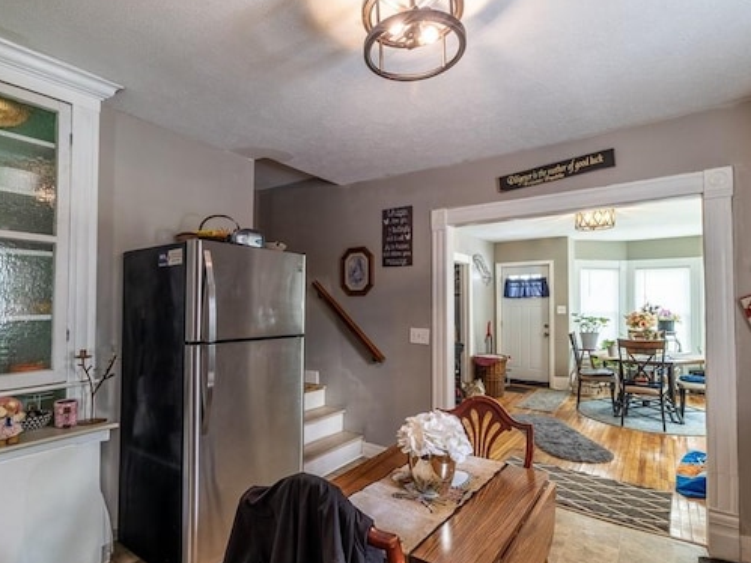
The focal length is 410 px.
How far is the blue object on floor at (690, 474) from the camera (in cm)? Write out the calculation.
Opposite edges: (690, 450), (690, 498)
Actual size ≈ 36.8 cm
Apparent size = 498 − 450 = 48 px
Distance from the camera = focal length × actual size / apparent size = 410 × 36.8 / 48 = 314.3 cm
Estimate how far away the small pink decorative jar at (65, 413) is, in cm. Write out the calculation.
Opposite edges: (65, 398), (65, 428)
Actual size ≈ 13.7 cm
Apparent size = 428 − 398 = 30 px
Distance from the camera = focal length × actual size / apparent size = 410 × 13.7 / 30 = 187.2 cm
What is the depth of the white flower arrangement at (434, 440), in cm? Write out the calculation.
Opposite edges: (396, 435), (471, 446)
Actual size ≈ 24.6 cm
Apparent size = √((471 − 396)² + (446 − 435)²) = 76 px
Distance from the camera = focal length × actual size / apparent size = 410 × 24.6 / 76 = 132.7 cm
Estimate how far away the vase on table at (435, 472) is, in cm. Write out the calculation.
Opposite edges: (409, 469), (455, 469)
Actual size ≈ 15.4 cm
Apparent size = 455 − 409 = 46 px
Distance from the camera = focal length × actual size / apparent size = 410 × 15.4 / 46 = 137.3 cm
